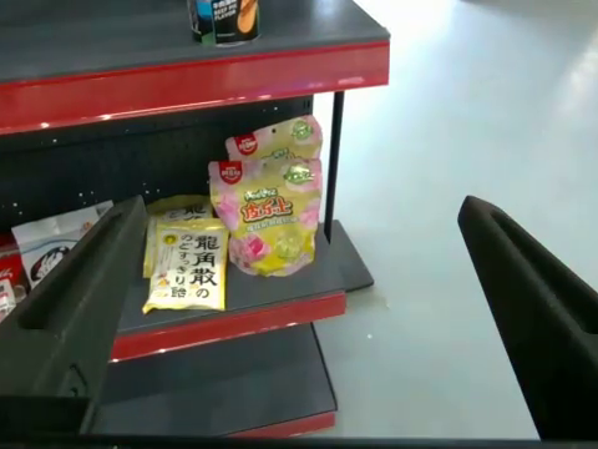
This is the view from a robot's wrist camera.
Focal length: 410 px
Is point 385,213 at a shallower depth than point 212,69? No
Less than 0.9 m between the lens and point 477,72? No
How far do you reckon point 432,312 is from point 477,72? 1.54 m
Is the separation between point 432,312 and the camera under 0.62 m? No
Which would the camera see as farther away: point 465,423 or point 454,241? Point 454,241
